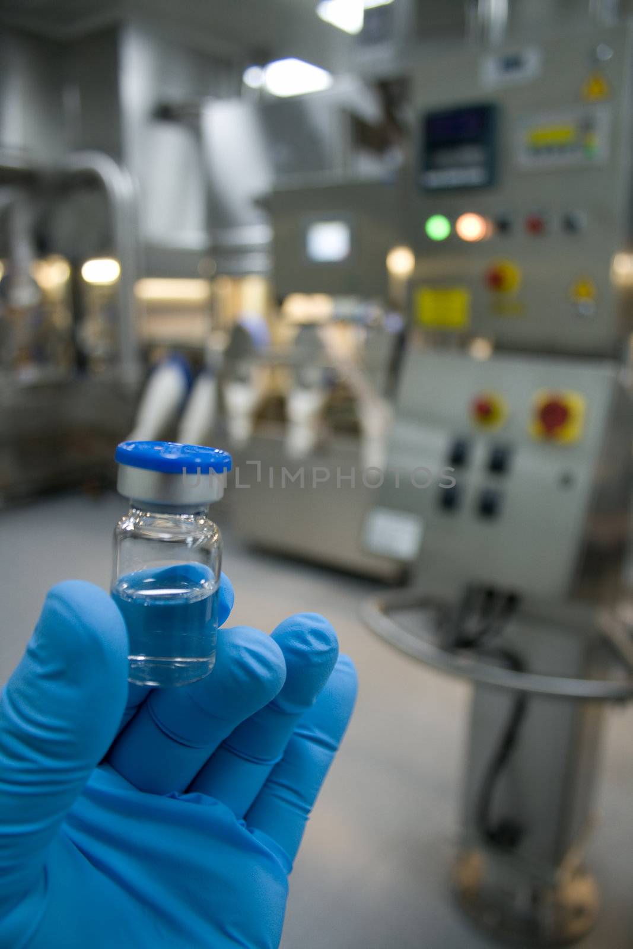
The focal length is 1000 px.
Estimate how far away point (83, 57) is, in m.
0.26
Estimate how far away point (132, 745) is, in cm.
20.3
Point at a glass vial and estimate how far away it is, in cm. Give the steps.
Location: (168, 559)
Edge pixels: (168, 441), (168, 684)
Size in pixels = 684 - 441 = 243 px
Real size ≈ 4.5 cm
Depth = focal length · real size / size in pixels = 1000 · 4.5 / 243 = 18.5 cm
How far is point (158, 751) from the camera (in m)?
0.20
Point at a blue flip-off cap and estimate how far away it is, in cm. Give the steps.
Location: (172, 458)
Edge pixels: (115, 453), (232, 462)
Size in pixels = √((232 - 115)² + (462 - 453)²) = 117 px
Real size ≈ 2.0 cm
Depth = focal length · real size / size in pixels = 1000 · 2.0 / 117 = 17.1 cm
